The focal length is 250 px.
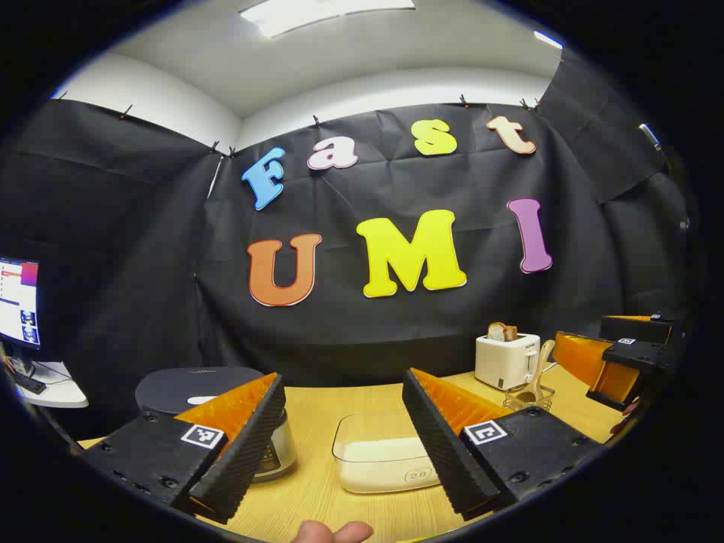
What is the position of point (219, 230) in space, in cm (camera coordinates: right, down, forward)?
(-65.0, -21.7, 93.9)

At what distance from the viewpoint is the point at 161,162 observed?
702mm

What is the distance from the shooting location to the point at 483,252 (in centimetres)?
69.2

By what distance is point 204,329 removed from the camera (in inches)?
32.14

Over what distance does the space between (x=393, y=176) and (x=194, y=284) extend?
97.4 cm

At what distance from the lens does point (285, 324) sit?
30.59 inches

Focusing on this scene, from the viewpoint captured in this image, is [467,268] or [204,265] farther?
[204,265]

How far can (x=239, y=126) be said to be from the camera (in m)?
1.630

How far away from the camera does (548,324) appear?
2.002 feet

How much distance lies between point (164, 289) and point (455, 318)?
109.8 centimetres

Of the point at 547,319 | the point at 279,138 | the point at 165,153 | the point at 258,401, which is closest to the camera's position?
the point at 258,401

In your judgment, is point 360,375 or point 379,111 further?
point 379,111

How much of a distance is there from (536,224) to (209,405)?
92.3cm

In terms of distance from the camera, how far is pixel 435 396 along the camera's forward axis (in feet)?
0.358

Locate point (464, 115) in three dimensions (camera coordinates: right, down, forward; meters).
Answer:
(0.470, -0.784, 0.778)

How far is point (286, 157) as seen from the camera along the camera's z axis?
3.179 feet

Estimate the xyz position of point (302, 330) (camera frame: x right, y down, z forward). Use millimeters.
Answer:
(-200, 226, 762)

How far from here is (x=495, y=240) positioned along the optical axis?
0.687 meters

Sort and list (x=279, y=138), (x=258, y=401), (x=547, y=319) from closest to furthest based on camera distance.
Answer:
(x=258, y=401) < (x=547, y=319) < (x=279, y=138)

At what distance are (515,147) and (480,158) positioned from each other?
0.188m

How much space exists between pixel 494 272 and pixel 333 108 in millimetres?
1621

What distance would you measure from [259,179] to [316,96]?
124.5 cm

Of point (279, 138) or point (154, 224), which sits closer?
point (154, 224)
